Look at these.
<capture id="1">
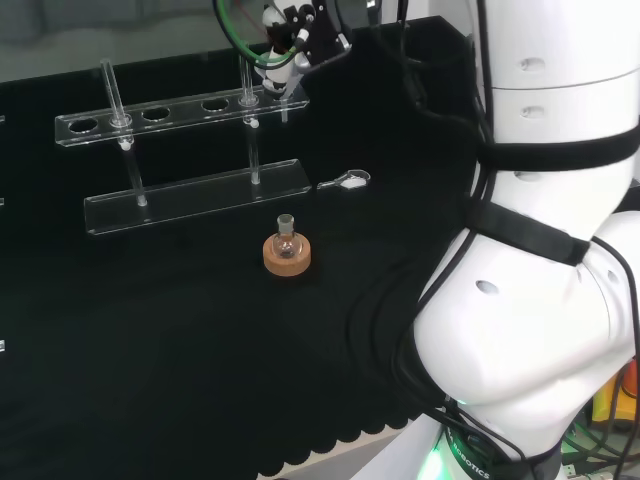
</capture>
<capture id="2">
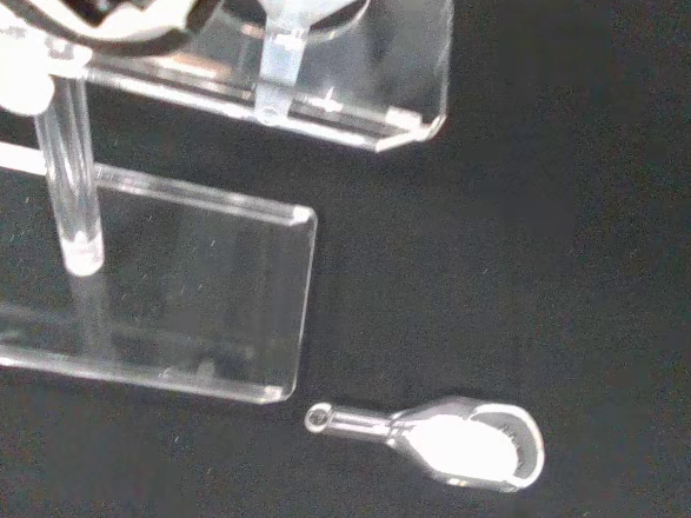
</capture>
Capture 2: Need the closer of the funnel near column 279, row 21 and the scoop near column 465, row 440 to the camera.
The funnel.
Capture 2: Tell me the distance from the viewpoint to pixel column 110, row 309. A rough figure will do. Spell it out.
Thirty-two centimetres.
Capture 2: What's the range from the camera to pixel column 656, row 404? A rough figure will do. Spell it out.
Thirty-seven centimetres.
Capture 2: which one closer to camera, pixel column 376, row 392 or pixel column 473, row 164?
Pixel column 376, row 392.
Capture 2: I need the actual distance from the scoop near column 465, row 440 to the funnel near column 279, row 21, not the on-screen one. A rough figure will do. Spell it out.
Twenty-three centimetres.
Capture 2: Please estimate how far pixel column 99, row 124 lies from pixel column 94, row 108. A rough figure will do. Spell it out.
One centimetre.
